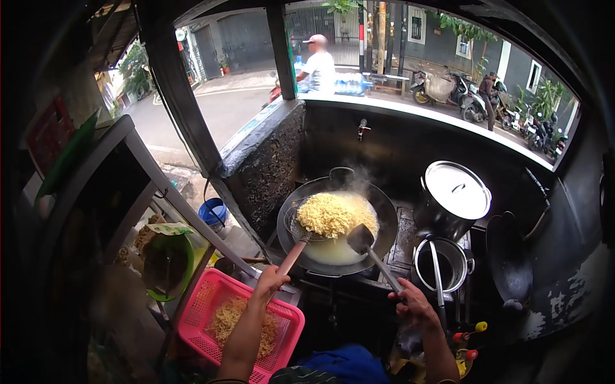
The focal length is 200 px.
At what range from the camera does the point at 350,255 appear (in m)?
0.691

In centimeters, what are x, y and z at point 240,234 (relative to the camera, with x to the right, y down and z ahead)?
(-71.8, 34.2, 178.8)

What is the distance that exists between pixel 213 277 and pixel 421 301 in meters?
0.646

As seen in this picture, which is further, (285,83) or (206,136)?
(285,83)

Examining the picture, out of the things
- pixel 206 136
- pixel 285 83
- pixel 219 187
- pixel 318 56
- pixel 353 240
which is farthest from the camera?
pixel 318 56

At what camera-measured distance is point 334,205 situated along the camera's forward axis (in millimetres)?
793

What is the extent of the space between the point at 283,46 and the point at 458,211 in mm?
980

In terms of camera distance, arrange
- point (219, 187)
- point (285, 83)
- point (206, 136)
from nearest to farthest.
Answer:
point (206, 136) < point (219, 187) < point (285, 83)

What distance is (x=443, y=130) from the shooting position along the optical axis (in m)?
0.872

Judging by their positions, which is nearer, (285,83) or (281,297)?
(281,297)

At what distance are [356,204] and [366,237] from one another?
194mm

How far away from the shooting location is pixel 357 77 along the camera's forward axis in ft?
6.156

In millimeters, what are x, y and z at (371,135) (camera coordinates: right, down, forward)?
(269, -305, 874)

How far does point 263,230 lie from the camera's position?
820 millimetres

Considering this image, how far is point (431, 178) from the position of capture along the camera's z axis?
0.691 meters

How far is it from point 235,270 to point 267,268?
0.236 metres

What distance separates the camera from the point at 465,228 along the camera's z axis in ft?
2.194

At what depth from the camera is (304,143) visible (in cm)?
96.2

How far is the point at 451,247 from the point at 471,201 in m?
0.212

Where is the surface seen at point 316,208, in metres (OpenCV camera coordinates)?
(0.006, 0.038, 0.803)

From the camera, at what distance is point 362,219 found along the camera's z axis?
807 mm

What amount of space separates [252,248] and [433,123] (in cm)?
166.4
